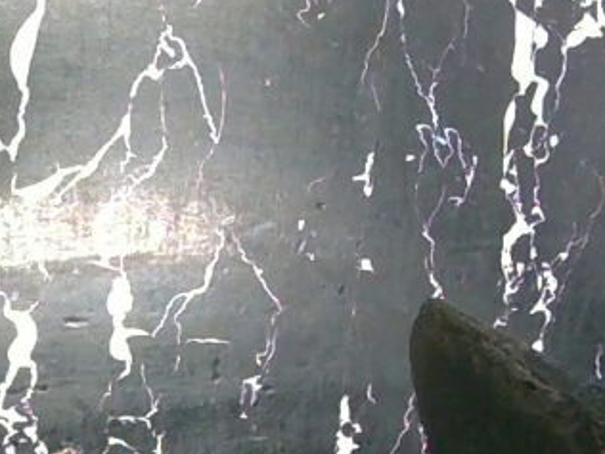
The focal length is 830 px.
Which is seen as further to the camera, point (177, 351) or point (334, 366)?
point (334, 366)

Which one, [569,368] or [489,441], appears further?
[569,368]

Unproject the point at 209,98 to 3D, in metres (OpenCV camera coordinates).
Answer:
(-0.031, -0.042, 0.268)

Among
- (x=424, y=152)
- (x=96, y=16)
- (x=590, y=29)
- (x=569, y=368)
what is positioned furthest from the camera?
(x=569, y=368)

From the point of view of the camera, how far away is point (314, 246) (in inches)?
11.96

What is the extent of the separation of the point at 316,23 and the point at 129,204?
0.089 metres

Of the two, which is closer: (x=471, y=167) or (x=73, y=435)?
(x=73, y=435)

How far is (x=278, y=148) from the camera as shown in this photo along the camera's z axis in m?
0.286

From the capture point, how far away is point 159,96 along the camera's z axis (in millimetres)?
258

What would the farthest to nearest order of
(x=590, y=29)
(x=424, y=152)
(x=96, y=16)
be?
(x=590, y=29)
(x=424, y=152)
(x=96, y=16)

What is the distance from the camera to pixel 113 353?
27.1 centimetres

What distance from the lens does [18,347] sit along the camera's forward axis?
0.830 feet

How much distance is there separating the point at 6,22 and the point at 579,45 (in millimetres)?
228

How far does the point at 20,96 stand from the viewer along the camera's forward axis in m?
0.235

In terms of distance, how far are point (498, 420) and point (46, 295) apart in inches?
6.95

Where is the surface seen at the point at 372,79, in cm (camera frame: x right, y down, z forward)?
(2.4, -5.2, 30.0)

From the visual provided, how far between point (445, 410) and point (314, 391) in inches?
7.50

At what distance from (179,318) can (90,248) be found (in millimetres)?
42

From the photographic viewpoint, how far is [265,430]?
312mm

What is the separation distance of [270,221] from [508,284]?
4.70 inches

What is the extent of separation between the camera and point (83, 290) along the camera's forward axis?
0.854 feet

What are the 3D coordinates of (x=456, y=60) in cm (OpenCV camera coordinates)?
(5.6, -6.2, 31.8)

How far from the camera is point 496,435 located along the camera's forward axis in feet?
0.370
